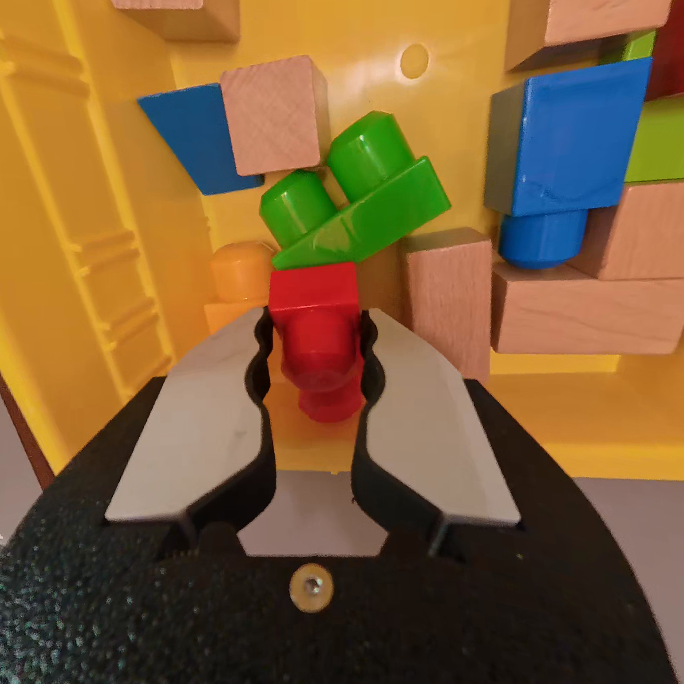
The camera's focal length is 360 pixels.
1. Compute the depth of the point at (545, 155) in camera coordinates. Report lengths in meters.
About 0.114 meters.
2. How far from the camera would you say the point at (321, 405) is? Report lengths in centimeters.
About 14.4 centimeters.
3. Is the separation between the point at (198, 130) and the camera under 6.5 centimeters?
no
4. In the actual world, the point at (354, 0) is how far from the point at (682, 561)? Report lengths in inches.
That's roughly 13.0 inches.
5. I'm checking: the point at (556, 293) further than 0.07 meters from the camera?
yes
